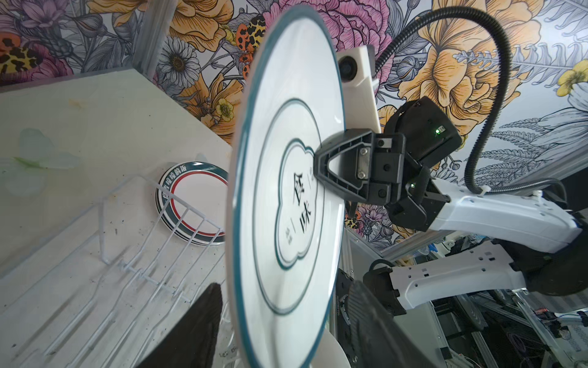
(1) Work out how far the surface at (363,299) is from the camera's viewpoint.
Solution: 86 millimeters
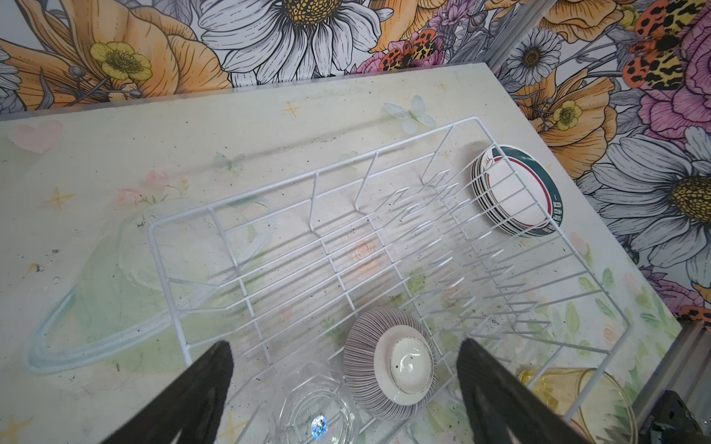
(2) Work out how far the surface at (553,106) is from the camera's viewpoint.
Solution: 638 millimeters
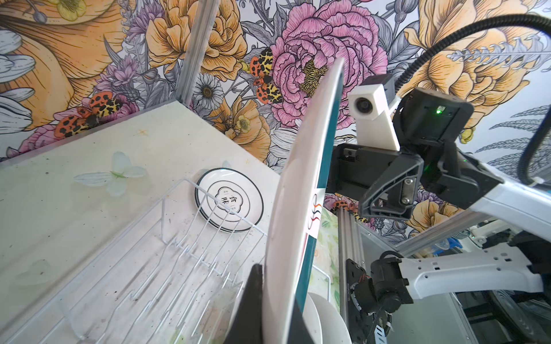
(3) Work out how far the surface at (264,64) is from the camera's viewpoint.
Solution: 605 millimeters
